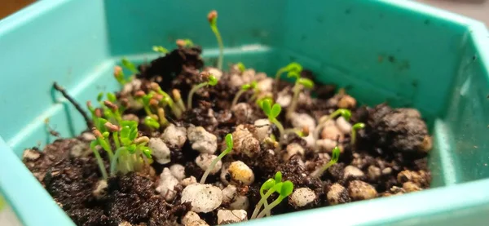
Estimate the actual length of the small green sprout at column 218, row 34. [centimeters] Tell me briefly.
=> close to 1.6 centimeters
